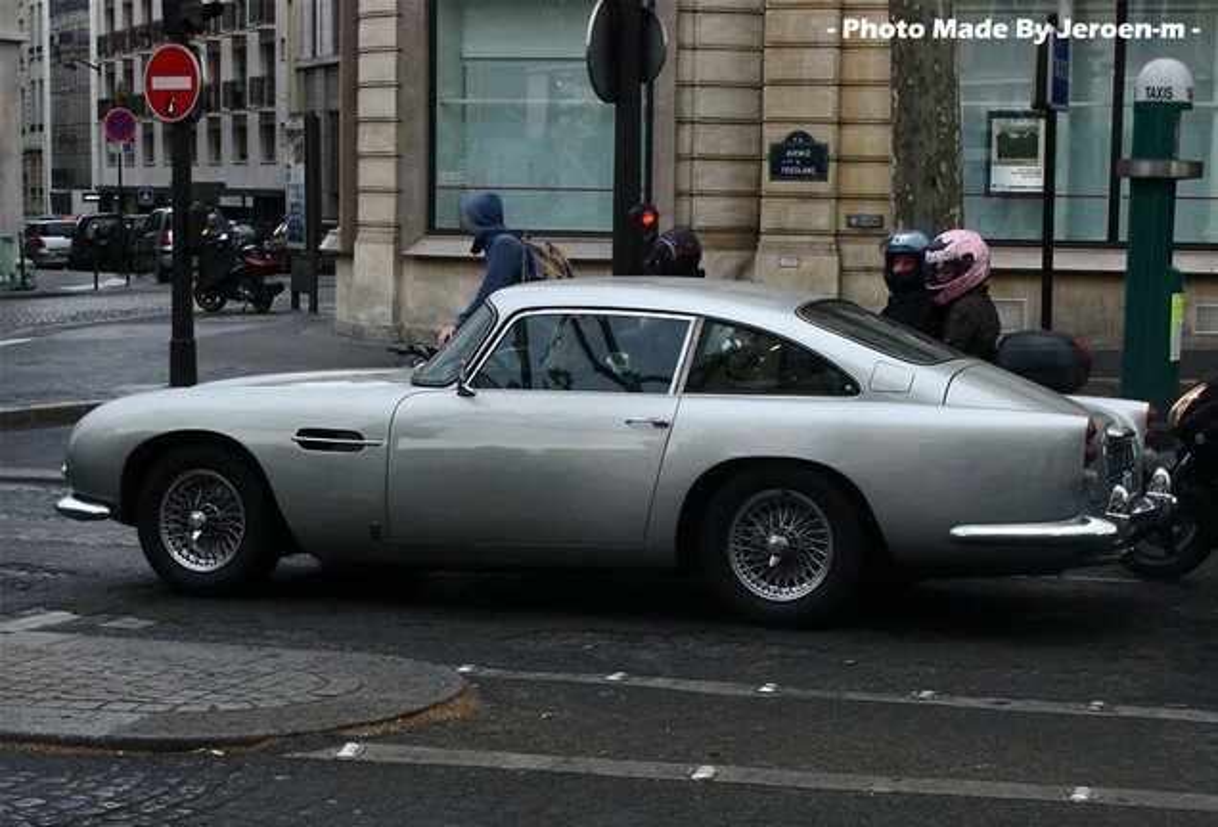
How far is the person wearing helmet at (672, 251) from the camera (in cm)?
1278.1
